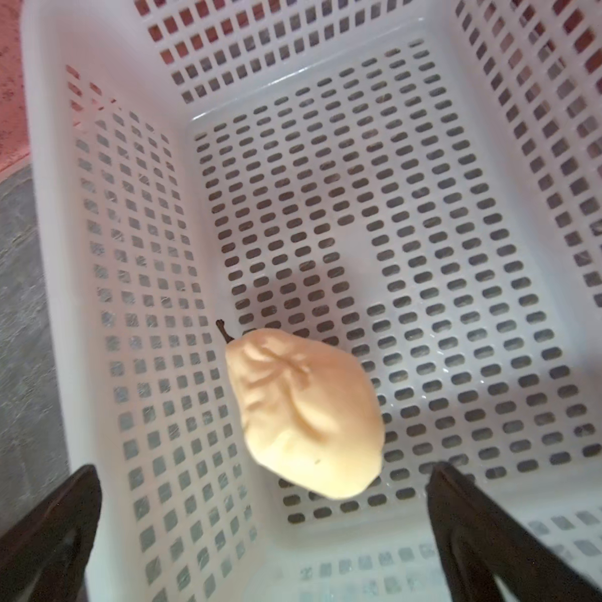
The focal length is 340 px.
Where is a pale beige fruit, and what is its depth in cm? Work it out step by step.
Location: (313, 429)
Edges: (242, 429), (375, 394)
Size in the image = sqrt((375 - 242)**2 + (429 - 394)**2) = 138 px
Real size ~ 6.4 cm
Distance from the camera = focal length * real size / size in the image = 340 * 6.4 / 138 = 15.8 cm
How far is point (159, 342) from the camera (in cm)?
17.3
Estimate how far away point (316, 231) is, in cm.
22.5
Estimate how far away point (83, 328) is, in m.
0.136
